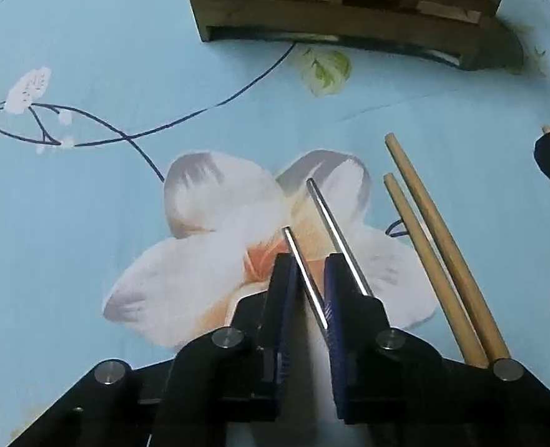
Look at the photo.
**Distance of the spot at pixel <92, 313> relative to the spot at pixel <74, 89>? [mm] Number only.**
113

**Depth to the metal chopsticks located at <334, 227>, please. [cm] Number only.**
13.6

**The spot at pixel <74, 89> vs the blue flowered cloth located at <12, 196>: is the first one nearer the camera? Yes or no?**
no

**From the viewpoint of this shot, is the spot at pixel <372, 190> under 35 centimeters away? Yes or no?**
yes

